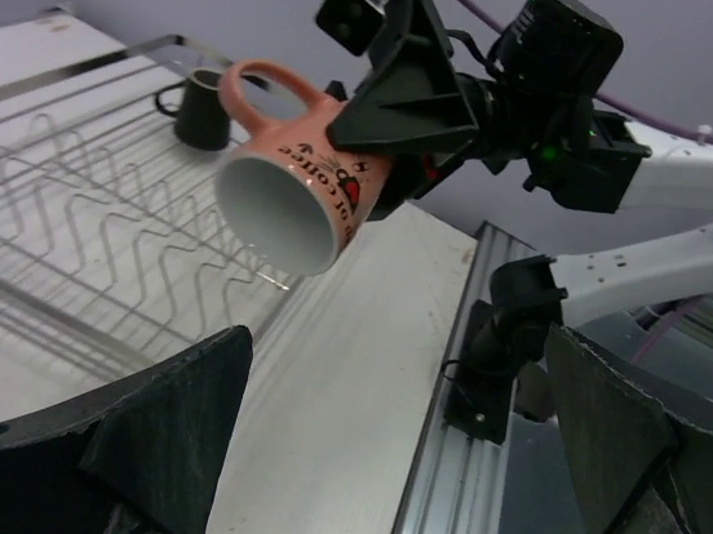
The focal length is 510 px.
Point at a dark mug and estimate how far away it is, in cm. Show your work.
Pixel: (202, 120)
Edges: (186, 79), (199, 148)
Size in pixels = √((199 - 186)² + (148 - 79)²) = 70 px
Real size ≈ 7.9 cm
Distance = focal length · real size / size in pixels = 510 · 7.9 / 70 = 57.6 cm
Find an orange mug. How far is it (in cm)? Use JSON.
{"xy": [293, 196], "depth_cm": 23.6}
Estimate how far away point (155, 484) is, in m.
0.097
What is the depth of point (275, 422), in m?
0.446
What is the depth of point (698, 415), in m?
0.080
